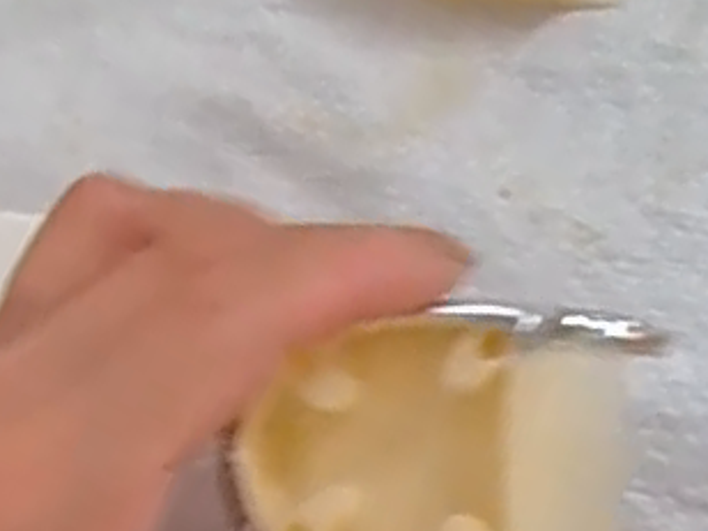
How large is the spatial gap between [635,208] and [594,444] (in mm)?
83

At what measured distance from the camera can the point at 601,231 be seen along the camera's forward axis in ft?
0.899

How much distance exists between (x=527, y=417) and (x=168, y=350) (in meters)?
0.058

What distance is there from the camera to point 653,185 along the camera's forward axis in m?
0.278

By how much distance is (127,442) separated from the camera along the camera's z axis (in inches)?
6.83

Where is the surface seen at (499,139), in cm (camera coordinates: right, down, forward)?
(3.2, -2.7, 28.3)

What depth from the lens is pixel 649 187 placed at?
0.277 metres

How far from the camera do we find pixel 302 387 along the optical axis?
8.20 inches

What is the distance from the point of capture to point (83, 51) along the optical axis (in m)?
0.294

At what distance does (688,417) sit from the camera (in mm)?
261

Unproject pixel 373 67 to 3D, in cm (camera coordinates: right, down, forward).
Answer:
(0.4, -4.3, 28.9)

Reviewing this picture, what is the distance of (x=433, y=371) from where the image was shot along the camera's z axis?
0.669 ft

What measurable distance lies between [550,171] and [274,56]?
6.6 centimetres

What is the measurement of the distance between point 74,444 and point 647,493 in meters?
0.132

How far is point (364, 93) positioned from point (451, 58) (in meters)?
0.021

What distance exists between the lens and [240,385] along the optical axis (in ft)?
0.602

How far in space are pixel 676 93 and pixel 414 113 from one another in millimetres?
57

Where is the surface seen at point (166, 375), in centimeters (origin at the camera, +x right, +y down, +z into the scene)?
(-2.5, 1.5, 17.8)
